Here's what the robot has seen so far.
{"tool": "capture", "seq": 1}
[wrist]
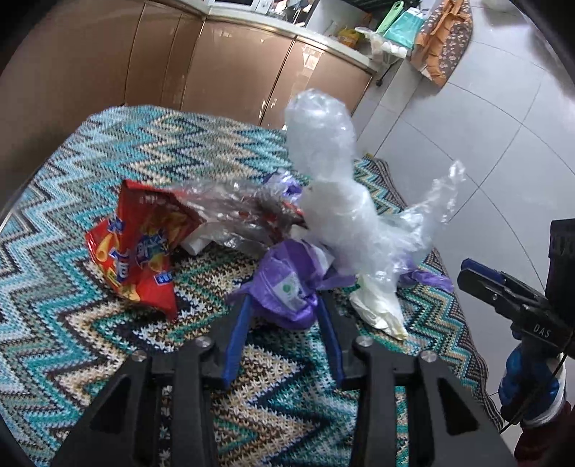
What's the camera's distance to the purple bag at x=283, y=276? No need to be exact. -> Around 4 inches.
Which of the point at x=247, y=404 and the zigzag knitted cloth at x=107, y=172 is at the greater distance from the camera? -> The zigzag knitted cloth at x=107, y=172.
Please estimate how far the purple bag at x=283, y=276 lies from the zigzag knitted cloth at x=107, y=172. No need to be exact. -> Around 9 inches.
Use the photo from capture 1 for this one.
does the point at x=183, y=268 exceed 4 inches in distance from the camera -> Yes.
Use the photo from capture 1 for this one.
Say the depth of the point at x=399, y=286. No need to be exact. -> Around 9 inches.
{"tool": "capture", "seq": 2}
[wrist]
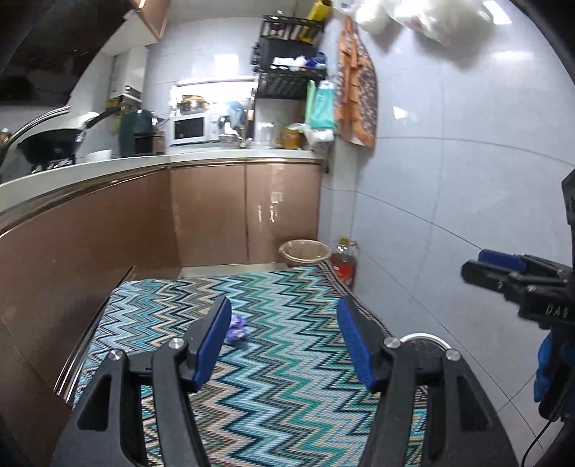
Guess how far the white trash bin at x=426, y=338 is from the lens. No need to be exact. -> Around 23 inches.
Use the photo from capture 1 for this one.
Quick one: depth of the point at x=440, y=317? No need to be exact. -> Around 8 inches.
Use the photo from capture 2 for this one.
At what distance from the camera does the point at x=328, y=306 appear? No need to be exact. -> Around 18 inches.
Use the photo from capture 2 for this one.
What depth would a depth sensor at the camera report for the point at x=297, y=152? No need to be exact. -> Around 47 inches.
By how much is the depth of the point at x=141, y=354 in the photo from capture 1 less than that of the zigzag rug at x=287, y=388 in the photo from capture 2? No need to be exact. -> 8 inches.
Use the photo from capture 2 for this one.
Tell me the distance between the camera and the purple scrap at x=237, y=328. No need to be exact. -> Around 14 inches.
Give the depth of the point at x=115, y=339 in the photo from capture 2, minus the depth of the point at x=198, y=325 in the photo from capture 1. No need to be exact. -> 7 inches.
